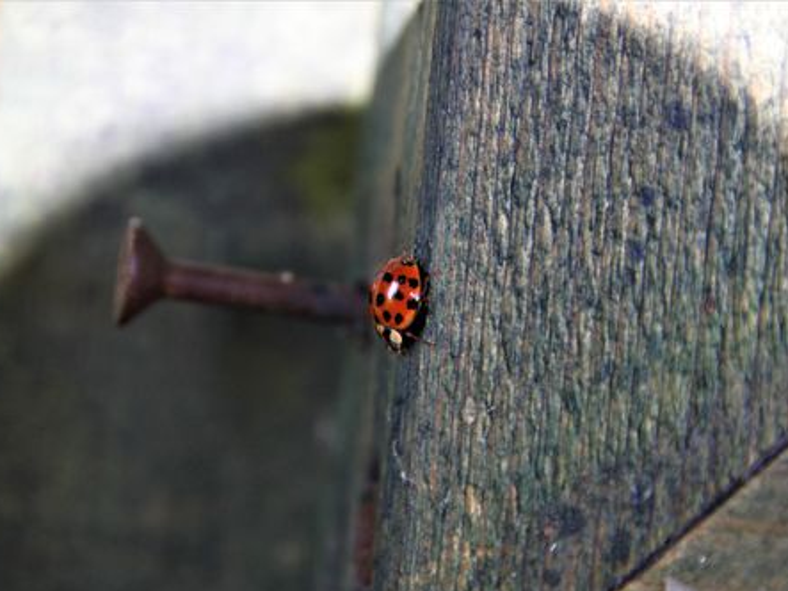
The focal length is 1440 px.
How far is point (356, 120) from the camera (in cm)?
14.3
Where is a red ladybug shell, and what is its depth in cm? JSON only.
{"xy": [399, 299], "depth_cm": 9.7}
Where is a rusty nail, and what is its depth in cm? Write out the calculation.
Pixel: (221, 285)
Opposite edges: (116, 271), (363, 307)
Size in the image = √((363 − 116)² + (307 − 271)²) = 250 px
Real size ≈ 2.2 cm
Depth = focal length × real size ÷ size in the image = 1440 × 2.2 ÷ 250 = 12.7 cm
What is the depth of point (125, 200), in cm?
14.1
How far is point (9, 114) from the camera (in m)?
0.14
